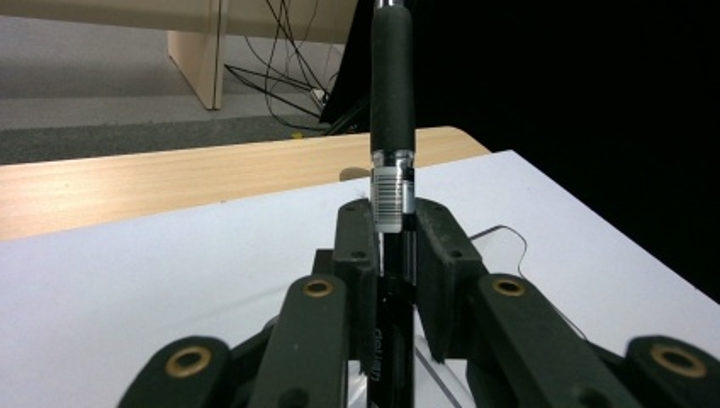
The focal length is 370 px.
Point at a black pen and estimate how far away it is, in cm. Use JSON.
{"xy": [391, 374], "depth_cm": 8.5}
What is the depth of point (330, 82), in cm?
210.3
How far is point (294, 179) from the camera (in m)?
0.358
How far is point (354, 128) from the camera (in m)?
1.478
